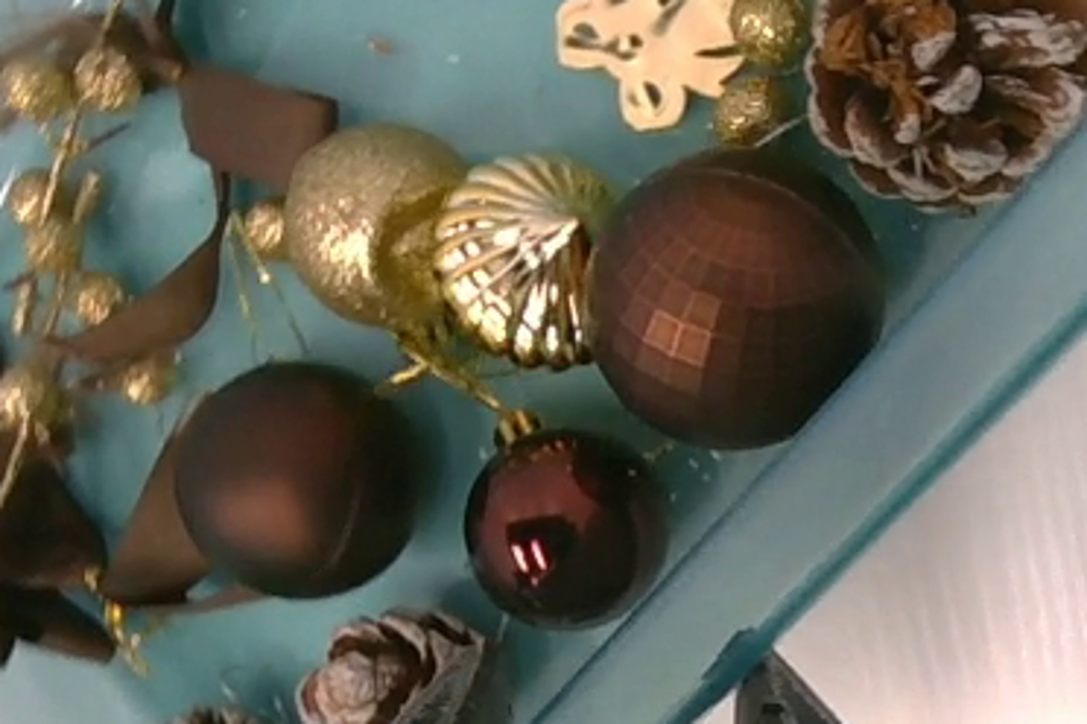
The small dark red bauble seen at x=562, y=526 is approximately 3.4 cm in width.
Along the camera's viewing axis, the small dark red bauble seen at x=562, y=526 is 19.1 cm out.
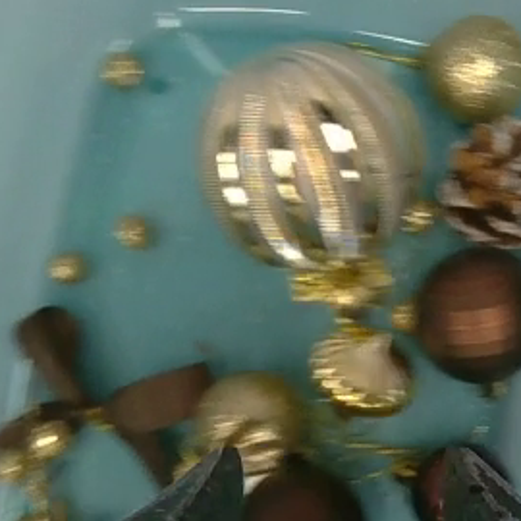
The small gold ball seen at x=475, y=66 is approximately 3.9 cm in width.
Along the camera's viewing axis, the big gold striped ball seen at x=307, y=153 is 24.3 cm out.
